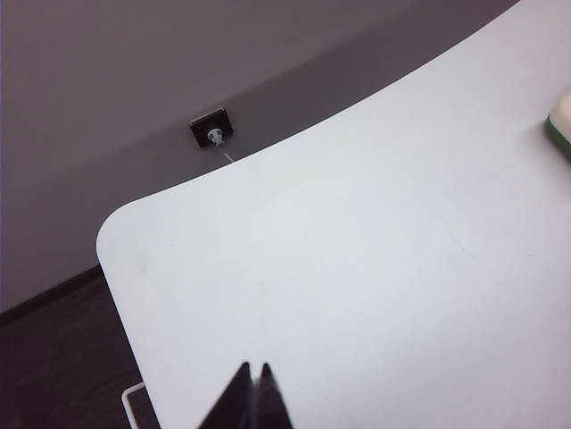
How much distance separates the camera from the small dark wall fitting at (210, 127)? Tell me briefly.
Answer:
Approximately 90.2 cm.
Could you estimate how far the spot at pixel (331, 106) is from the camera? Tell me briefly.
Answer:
I'd say 104.6 cm.
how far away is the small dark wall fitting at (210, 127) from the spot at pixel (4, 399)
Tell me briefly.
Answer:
87.9 cm
